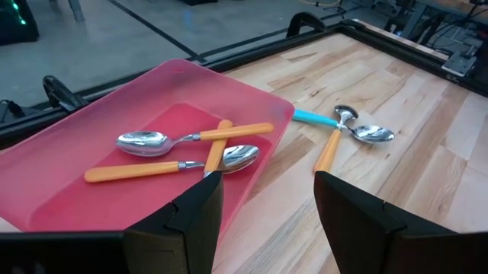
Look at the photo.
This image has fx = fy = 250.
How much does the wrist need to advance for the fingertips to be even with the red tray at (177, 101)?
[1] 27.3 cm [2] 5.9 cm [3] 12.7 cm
1

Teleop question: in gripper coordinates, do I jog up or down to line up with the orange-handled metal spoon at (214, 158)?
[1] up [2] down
2

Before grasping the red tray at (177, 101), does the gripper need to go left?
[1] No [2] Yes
2

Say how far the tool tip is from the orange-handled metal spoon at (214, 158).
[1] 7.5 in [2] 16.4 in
1

